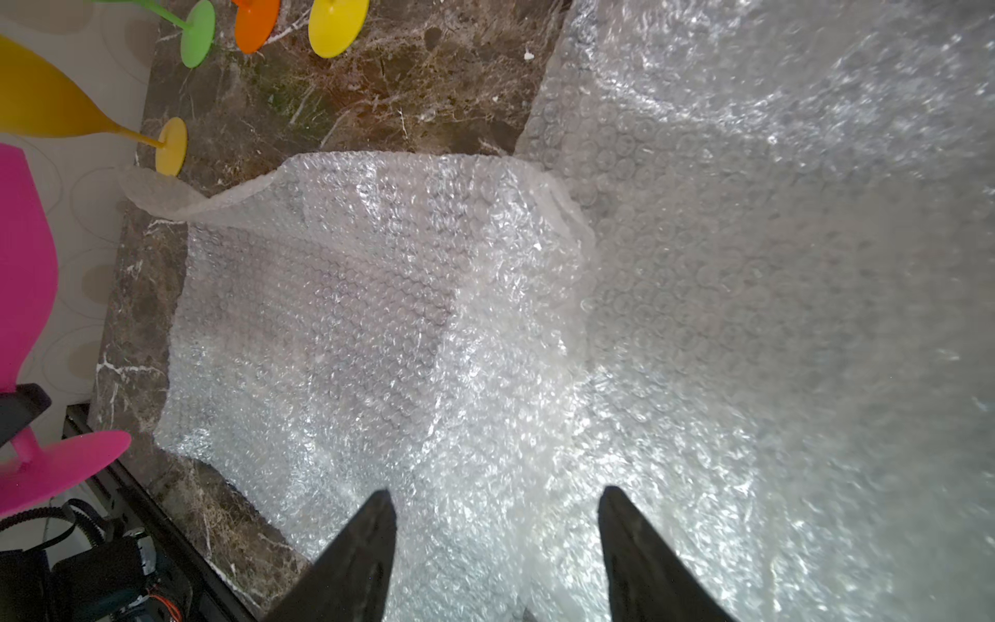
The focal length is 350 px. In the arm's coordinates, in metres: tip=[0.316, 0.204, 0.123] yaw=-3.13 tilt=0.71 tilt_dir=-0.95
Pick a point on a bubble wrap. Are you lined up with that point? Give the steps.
Bubble wrap: pixel (768, 143)
Going straight down, the gripper lands at: (577, 432)
Gap right in the picture ≈ 0.083 m
Gap up in the picture ≈ 0.120 m
Picture right, in the arm's axes = (cos(yaw), sin(yaw)) = (cos(-3.13), sin(-3.13)) = (-1.000, -0.012)
Picture up, in the arm's axes = (-sin(yaw), cos(yaw)) = (0.012, -1.000)
Move = gap right × picture right + gap up × picture up = 0.083 × (-1.000, -0.012) + 0.120 × (0.012, -1.000) = (-0.082, -0.121) m
New position = tip + move = (0.316, 0.204) + (-0.082, -0.121) = (0.234, 0.083) m
Distance to move = √((-0.082)² + (-0.121)²) = 0.146 m
Lined up (within 0.02 m)? 0.146 ≥ 0.02, so no
